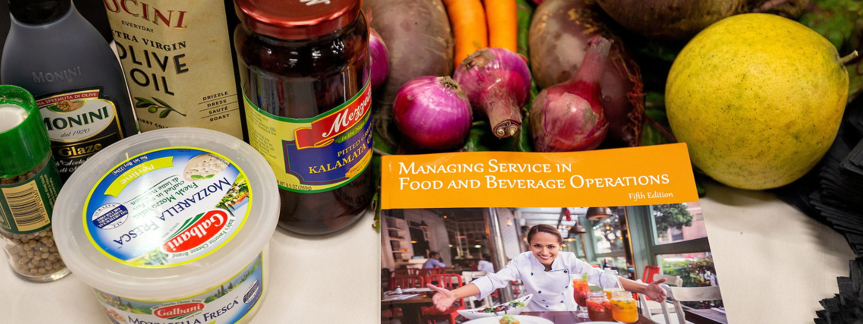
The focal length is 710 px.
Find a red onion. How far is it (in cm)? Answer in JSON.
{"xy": [573, 107], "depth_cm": 47.6}
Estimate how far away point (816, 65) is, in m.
0.444
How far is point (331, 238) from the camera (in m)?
0.481
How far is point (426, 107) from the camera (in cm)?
47.5
